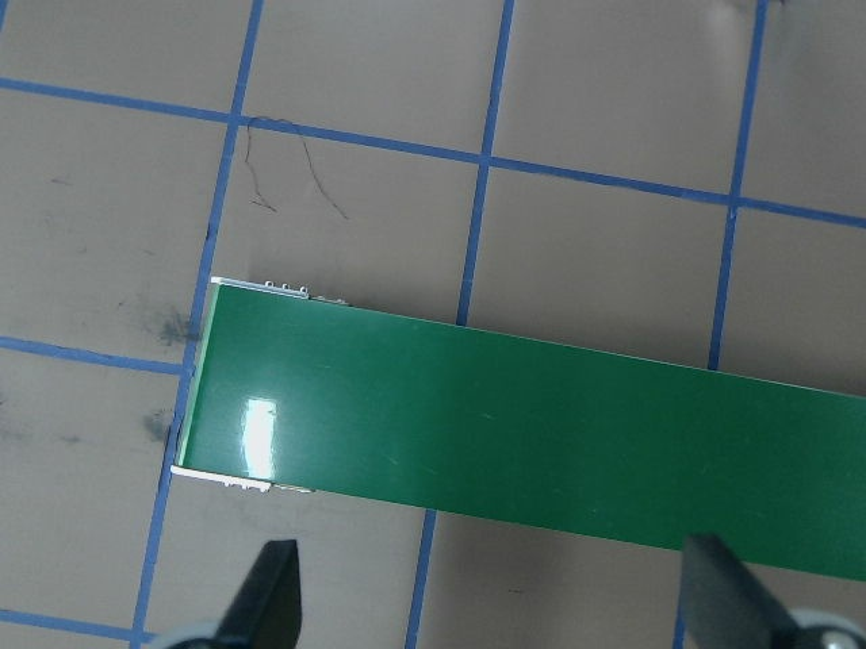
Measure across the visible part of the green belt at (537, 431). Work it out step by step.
Real size: about 14.7 cm
Edge pixels: (521, 524), (553, 344)
Size in the image = sqrt((553 - 521)^2 + (524 - 344)^2) = 183 px
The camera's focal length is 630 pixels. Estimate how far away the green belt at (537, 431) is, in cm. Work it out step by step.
Distance from the camera = focal length * real size / size in the image = 630 * 14.7 / 183 = 50.6 cm
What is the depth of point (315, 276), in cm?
58.3
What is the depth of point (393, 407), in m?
0.507
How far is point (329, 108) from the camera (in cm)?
59.7
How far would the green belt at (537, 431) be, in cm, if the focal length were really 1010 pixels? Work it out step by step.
Distance from the camera = focal length * real size / size in the image = 1010 * 14.7 / 183 = 81.1 cm
